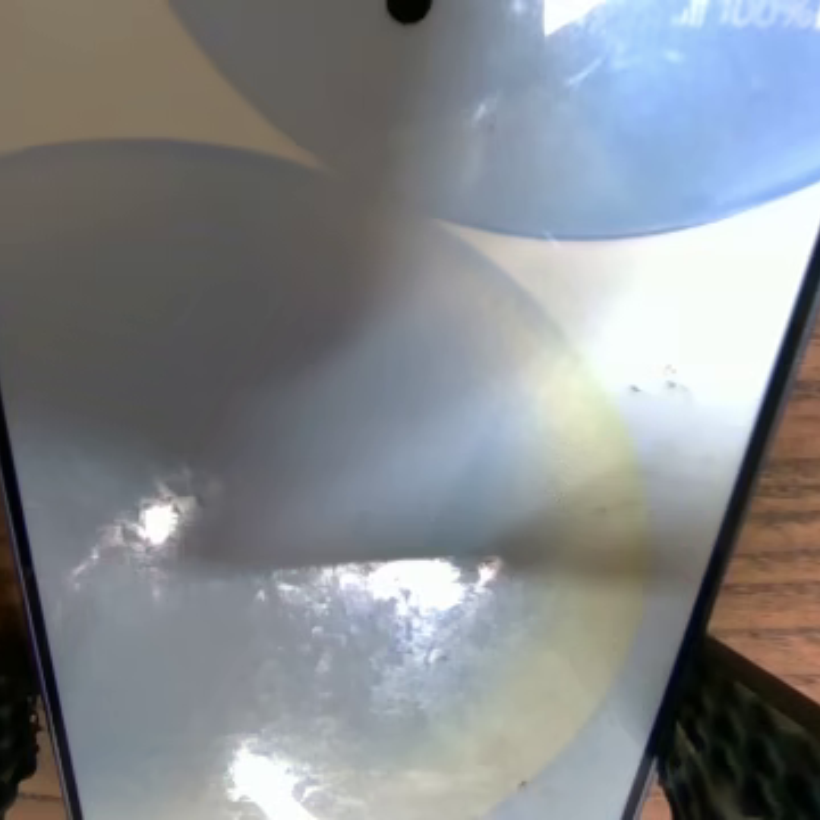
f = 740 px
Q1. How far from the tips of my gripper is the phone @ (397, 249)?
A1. ~0.059 meters

